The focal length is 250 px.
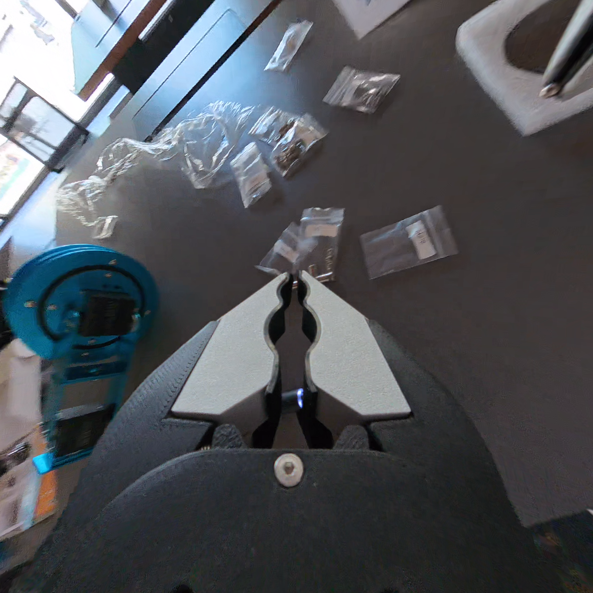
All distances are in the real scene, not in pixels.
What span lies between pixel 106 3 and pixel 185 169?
4.628 ft

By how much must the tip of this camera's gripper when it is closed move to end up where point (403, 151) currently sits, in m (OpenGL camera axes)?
(0.092, 0.108, -0.058)

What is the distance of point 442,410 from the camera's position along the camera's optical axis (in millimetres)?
65

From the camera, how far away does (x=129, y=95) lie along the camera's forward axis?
8.093ft

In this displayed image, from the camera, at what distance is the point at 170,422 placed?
0.063 m

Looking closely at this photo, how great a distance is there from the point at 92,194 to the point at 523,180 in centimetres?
58.4

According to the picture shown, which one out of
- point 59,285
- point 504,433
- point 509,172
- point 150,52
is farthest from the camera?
point 150,52

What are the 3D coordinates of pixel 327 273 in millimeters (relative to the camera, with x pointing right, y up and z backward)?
(26, 19, -208)

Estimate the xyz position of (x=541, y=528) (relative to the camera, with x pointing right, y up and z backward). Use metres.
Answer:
(0.182, -0.173, -0.185)

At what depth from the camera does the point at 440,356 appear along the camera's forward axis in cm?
16.4

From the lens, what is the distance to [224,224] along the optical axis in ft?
0.949

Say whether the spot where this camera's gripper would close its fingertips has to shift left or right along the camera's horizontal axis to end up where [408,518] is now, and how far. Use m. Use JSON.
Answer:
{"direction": "right", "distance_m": 0.020}

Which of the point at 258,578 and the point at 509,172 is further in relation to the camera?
the point at 509,172

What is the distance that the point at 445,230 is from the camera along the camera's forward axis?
18.0 centimetres

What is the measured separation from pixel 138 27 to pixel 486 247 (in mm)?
1304

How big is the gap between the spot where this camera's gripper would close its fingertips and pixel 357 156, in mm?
150

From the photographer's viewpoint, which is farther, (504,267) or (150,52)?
(150,52)

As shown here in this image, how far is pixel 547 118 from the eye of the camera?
0.164 meters

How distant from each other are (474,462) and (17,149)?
4396 millimetres

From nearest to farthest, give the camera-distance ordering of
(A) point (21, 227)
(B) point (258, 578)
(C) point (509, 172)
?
(B) point (258, 578) < (C) point (509, 172) < (A) point (21, 227)

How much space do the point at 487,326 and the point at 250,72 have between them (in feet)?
1.357

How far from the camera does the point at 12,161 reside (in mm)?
2762

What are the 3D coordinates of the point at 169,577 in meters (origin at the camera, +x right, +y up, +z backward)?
(-0.020, -0.043, -0.038)

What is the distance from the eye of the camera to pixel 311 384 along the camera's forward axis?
72 millimetres

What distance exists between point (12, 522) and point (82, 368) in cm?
124.3

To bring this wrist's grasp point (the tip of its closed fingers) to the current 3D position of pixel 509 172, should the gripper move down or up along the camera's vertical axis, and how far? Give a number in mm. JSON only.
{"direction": "up", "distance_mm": 71}

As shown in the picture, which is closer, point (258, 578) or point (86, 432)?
point (258, 578)
